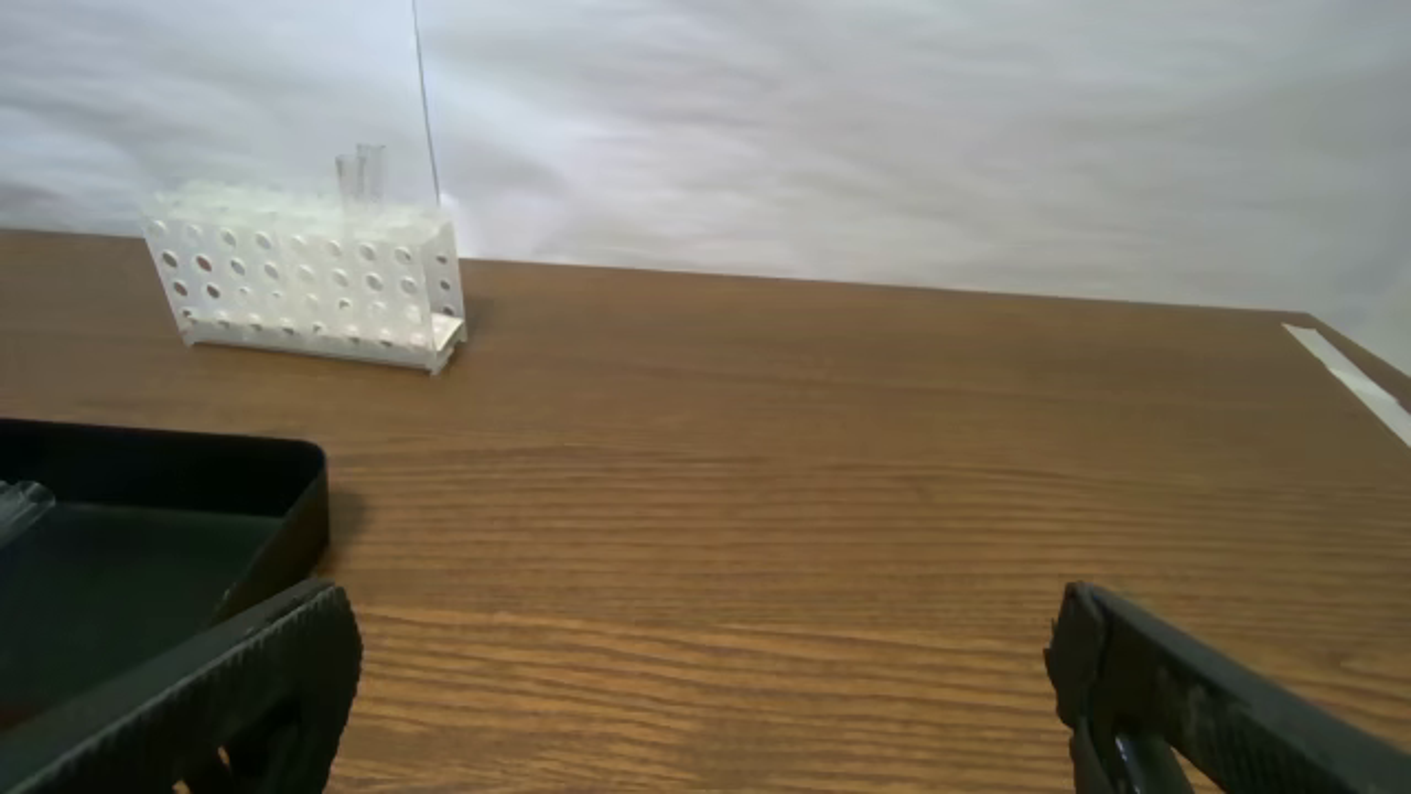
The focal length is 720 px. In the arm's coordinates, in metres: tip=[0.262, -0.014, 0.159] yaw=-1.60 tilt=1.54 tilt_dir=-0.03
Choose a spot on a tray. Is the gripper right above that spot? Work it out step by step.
Tray: pixel (164, 468)
Going straight down, the gripper lands: below the image
Offset right in the image ~ -0.247 m
Offset up in the image ~ 0.197 m
Image right, in the arm's axes = (cos(yaw), sin(yaw)) = (cos(-1.60), sin(-1.60)) = (-0.029, -1.000)
Image up, in the arm's axes = (-sin(yaw), cos(yaw)) = (1.000, -0.029)
Move = offset right * image right + offset up * image up = -0.247 * (-0.029, -1.000) + 0.197 * (1.000, -0.029) = (0.204, 0.241) m
Target = tip + move = (0.262, -0.014) + (0.204, 0.241) = (0.466, 0.227) m
Length of the move = sqrt(0.204**2 + 0.241**2) = 0.316 m
Lined up (within 0.02 m)? 0.316 >= 0.02, so no
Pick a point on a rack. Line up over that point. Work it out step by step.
Rack: pixel (309, 279)
Going straight down, the gripper lands: below the image
Offset right in the image ~ -0.242 m
Offset up in the image ~ 0.344 m
Image right, in the arm's axes = (cos(yaw), sin(yaw)) = (cos(-1.60), sin(-1.60)) = (-0.029, -1.000)
Image up, in the arm's axes = (-sin(yaw), cos(yaw)) = (1.000, -0.029)
Move = offset right * image right + offset up * image up = -0.242 * (-0.029, -1.000) + 0.344 * (1.000, -0.029) = (0.351, 0.232) m
Target = tip + move = (0.262, -0.014) + (0.351, 0.232) = (0.613, 0.218) m
Length of the move = sqrt(0.351**2 + 0.232**2) = 0.421 m
Lined up before the move (within 0.02 m)? 0.421 >= 0.02, so no
